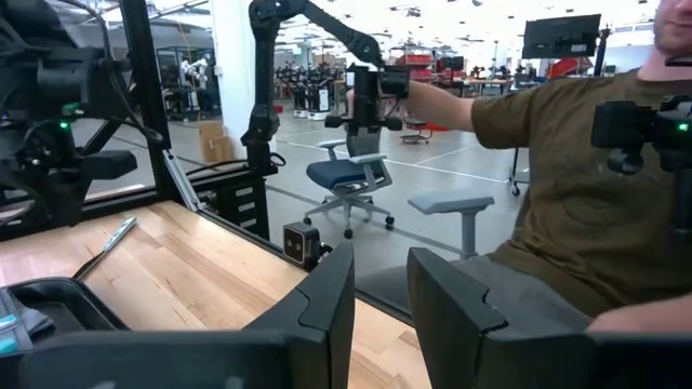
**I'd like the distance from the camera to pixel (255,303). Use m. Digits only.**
0.398

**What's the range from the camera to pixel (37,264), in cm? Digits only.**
48.6

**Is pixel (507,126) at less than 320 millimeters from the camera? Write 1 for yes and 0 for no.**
0

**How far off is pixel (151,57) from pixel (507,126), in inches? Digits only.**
27.2

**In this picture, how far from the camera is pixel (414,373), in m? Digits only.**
0.305

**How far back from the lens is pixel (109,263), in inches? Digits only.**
19.2

